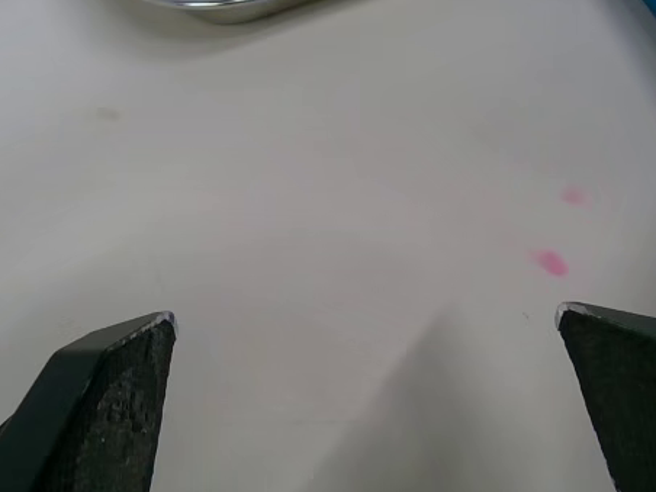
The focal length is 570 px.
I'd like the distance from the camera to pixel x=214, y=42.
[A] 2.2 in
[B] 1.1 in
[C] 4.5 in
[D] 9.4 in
[D]
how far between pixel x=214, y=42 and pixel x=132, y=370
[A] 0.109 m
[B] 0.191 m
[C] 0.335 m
[B]
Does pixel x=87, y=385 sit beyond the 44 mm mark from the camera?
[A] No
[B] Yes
[B]
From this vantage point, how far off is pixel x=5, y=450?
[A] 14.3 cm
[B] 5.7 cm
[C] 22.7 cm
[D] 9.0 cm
[B]
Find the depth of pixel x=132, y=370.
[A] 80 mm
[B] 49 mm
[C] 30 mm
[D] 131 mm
[A]
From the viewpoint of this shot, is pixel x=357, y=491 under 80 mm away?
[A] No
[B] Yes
[A]
